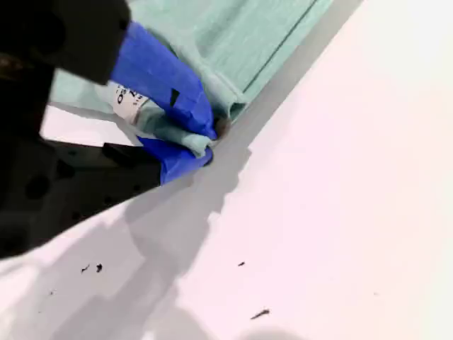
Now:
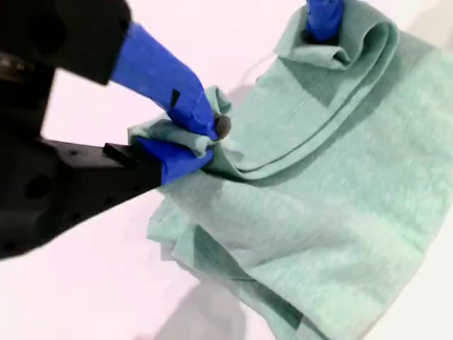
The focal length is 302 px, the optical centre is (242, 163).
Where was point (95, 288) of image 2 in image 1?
out of view
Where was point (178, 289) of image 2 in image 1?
out of view
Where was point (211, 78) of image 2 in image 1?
out of view
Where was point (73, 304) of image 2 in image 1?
out of view
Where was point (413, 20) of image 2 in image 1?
out of view
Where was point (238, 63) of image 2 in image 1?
out of view
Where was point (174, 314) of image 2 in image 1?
out of view
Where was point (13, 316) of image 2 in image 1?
out of view
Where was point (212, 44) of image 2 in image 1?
out of view
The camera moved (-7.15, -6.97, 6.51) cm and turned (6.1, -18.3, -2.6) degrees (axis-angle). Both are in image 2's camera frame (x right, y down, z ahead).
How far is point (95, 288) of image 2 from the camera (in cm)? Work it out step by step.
Same point in image 1: out of view, so can't triangulate
Estimated depth: about 20.5 cm
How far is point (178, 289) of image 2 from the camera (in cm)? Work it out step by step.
Same point in image 1: out of view, so can't triangulate
Estimated depth: about 17.5 cm
